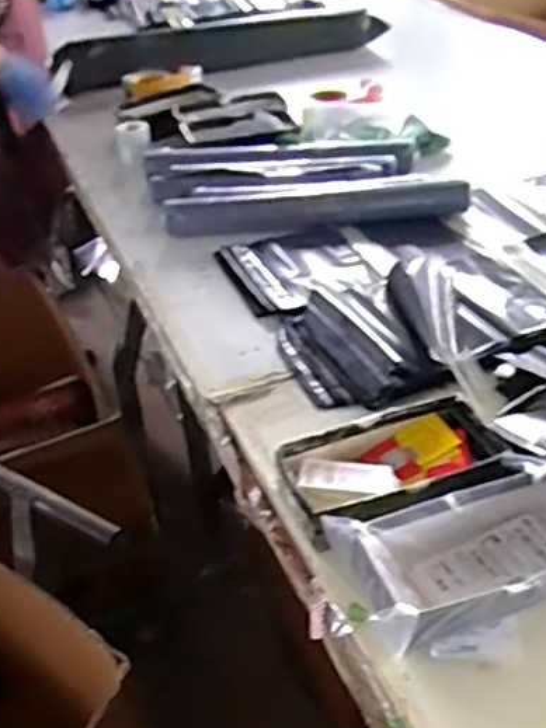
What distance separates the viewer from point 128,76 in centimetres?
156.1

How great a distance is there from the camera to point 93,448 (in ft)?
3.99

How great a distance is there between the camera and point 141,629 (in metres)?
1.55

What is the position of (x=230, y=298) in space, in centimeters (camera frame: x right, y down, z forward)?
(-5.9, -8.9, 111.8)

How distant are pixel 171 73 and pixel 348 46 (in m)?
0.40

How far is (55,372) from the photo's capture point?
5.688 ft

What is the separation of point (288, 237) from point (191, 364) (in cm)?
30.5

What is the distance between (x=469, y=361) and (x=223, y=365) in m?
0.30

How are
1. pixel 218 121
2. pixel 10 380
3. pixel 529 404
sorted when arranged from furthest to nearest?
pixel 10 380 → pixel 218 121 → pixel 529 404

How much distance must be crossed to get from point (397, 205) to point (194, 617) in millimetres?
963

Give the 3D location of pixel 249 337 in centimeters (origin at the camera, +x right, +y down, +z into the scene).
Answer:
(-3.1, -3.2, 103.0)

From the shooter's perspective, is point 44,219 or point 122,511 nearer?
point 122,511

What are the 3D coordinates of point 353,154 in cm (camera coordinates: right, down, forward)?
(12.8, -33.1, 133.1)

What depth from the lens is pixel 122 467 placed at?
1.26m

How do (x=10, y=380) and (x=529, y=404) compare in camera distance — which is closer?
(x=529, y=404)

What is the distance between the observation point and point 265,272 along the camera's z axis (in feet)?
3.76

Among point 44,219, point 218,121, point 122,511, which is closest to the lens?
point 122,511

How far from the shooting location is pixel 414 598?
66.5 cm

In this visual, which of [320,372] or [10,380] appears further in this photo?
[10,380]

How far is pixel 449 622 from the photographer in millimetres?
655

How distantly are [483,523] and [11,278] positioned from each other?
3.671 feet

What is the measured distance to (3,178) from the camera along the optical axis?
1643 millimetres

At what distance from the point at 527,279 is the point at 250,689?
985 millimetres
